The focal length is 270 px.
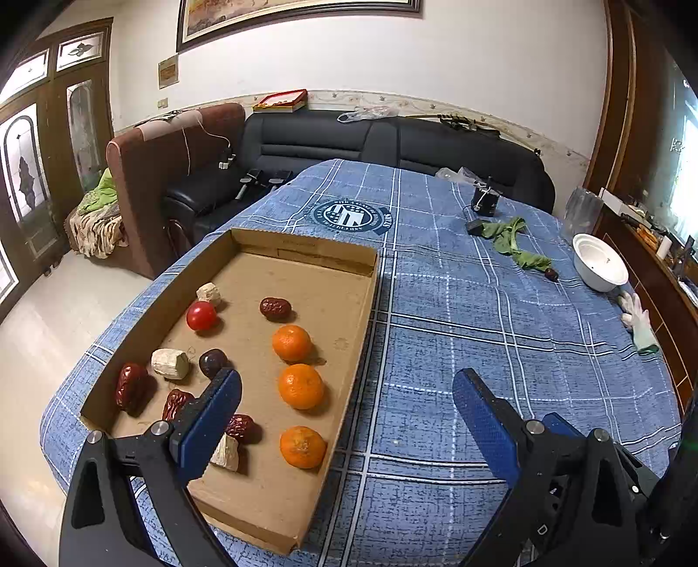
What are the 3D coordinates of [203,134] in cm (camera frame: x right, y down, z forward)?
(-85.5, -94.3, 122.3)

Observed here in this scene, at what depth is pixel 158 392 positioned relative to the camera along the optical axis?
18.6 centimetres

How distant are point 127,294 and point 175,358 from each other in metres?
1.662

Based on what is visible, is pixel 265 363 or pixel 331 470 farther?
pixel 265 363

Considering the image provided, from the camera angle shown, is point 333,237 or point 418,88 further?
point 418,88

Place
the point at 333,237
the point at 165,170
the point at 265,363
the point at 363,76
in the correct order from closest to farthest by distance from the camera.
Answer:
the point at 265,363
the point at 333,237
the point at 165,170
the point at 363,76

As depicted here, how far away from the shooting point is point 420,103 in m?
1.204

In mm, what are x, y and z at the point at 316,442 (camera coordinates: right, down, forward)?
(-21, 98, 158)

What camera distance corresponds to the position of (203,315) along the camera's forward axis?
23.3cm

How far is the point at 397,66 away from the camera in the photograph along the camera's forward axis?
3.616 ft

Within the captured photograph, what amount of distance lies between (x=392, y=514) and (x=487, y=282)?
31.0 cm

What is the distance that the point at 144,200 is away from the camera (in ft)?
3.475

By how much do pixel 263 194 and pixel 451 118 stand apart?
1.123 m

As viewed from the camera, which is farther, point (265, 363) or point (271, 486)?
point (265, 363)

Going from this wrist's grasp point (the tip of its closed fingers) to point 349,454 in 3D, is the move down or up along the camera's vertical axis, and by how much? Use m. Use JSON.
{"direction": "down", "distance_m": 0.086}

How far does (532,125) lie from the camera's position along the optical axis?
1043 millimetres

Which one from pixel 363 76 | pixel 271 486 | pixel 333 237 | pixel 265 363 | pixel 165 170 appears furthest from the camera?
pixel 363 76

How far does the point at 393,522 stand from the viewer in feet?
0.444

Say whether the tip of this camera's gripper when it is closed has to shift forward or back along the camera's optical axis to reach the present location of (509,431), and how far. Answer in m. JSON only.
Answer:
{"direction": "back", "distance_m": 0.066}

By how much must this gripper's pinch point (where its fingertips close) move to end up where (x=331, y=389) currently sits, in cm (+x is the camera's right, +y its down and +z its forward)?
(-1.3, 4.6, 8.3)

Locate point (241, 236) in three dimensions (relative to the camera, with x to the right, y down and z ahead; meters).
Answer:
(-0.142, -0.076, 0.335)

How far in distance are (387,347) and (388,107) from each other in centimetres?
145.8

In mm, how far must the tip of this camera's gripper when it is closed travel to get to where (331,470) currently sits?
102

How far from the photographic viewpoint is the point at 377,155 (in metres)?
1.241

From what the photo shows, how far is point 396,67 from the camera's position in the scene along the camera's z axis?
1.109 m

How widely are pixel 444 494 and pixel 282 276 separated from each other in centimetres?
28.4

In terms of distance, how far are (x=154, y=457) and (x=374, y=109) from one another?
156.1 centimetres
